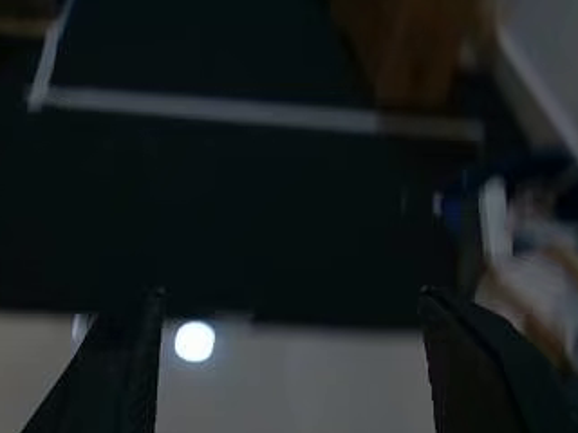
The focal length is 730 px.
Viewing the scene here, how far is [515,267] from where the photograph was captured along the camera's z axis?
1084 millimetres

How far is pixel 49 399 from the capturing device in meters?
0.09

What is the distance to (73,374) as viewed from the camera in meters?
0.09

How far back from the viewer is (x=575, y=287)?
1.07 meters

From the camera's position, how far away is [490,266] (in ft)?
3.67
